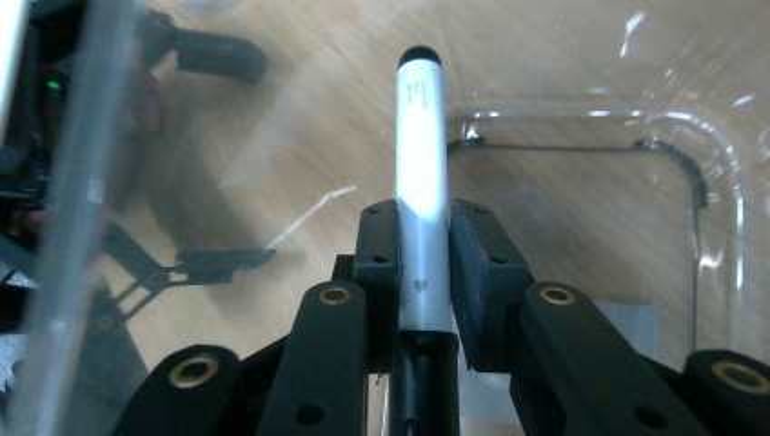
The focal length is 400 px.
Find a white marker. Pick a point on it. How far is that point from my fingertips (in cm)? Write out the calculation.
Where the fingertips would meet: pixel (415, 240), depth ≈ 11.2 cm
White marker: pixel (420, 140), depth ≈ 11.6 cm
Forward = object depth - fingertip depth = 11.6 - 11.2 = 0.4 cm
Right of the fingertips ≈ 0.2 cm
Down from the fingertips ≈ -2.9 cm
Total distance = √(forward² + right² + down²) = √(0.4² + 0.2² + (-2.9)²) = 2.9 cm
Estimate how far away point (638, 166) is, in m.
0.153
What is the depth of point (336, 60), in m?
0.198
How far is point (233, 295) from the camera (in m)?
0.200
